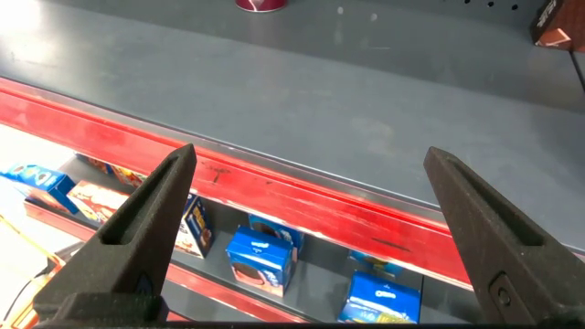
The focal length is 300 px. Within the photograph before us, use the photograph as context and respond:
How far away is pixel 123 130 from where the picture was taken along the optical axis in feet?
0.721

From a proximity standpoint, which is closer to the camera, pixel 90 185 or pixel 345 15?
pixel 345 15

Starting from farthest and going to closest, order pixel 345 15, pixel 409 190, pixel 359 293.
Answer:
pixel 359 293 → pixel 345 15 → pixel 409 190

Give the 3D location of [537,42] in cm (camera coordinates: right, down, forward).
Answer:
(22.3, -11.1, 27.1)

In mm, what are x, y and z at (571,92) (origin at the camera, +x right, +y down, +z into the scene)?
(213, -55, 228)

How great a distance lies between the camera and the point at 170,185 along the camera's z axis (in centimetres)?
9.4

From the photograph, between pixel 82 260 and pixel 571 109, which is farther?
pixel 571 109

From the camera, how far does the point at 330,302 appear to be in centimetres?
50.0

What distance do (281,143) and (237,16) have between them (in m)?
0.180

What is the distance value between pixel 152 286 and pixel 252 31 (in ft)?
0.847

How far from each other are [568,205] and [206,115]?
225 mm

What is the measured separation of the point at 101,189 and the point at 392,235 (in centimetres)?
53.8

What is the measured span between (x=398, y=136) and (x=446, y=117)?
0.043 metres

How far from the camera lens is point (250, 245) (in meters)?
0.446

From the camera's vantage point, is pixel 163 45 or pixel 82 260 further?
pixel 163 45

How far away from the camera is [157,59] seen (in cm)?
25.4

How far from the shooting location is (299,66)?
0.816 feet

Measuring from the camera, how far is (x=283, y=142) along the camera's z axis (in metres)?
0.195

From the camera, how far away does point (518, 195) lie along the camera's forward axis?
0.561ft

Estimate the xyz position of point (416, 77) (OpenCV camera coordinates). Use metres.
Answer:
(0.100, -0.070, 0.240)

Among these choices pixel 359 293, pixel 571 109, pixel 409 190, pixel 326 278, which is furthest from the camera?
pixel 326 278

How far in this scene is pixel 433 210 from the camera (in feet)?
0.531

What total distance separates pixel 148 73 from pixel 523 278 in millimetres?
261
